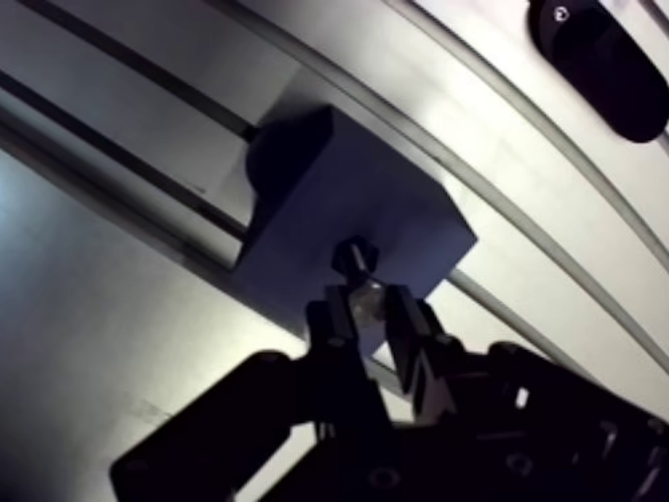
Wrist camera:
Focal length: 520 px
The distance from the camera to pixel (417,32) is 0.236 m.
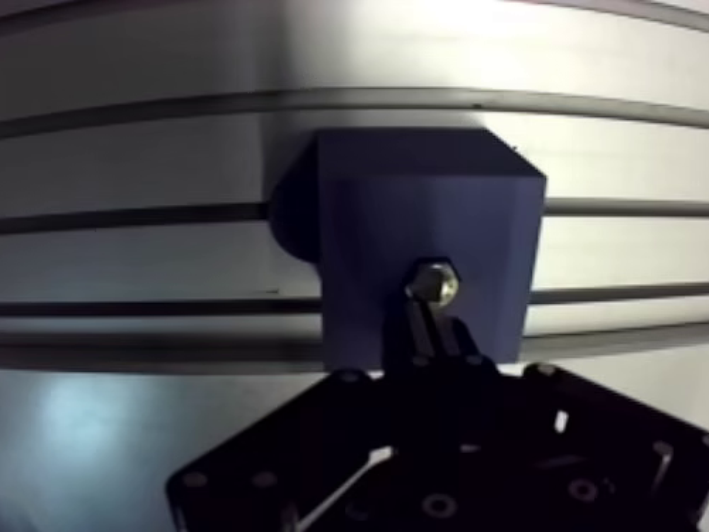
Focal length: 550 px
The distance from the camera to pixel (166,319) is 0.265 m.
